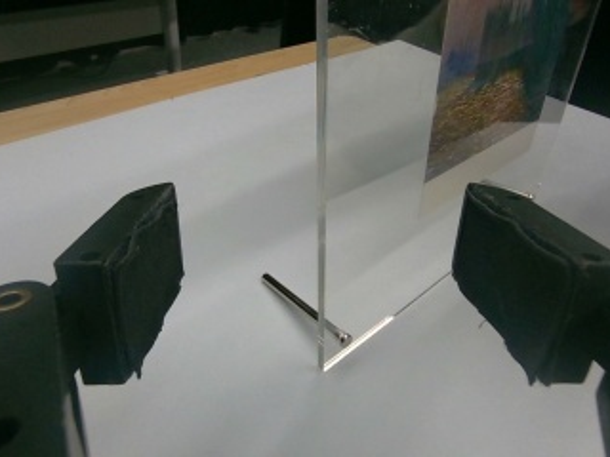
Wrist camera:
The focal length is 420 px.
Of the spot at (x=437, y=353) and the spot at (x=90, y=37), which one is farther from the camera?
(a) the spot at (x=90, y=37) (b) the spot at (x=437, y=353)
(a)
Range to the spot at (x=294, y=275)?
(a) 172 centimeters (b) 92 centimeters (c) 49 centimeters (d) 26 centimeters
(d)
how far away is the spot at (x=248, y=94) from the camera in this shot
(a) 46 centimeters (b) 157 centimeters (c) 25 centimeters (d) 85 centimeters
(a)
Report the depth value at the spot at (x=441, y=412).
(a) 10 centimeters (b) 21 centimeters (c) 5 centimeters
(b)
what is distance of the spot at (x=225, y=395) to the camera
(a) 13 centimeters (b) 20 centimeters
(b)
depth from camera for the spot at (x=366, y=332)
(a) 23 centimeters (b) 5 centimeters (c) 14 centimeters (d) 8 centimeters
(a)
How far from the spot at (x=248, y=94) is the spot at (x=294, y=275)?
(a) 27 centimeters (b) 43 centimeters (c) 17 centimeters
(a)
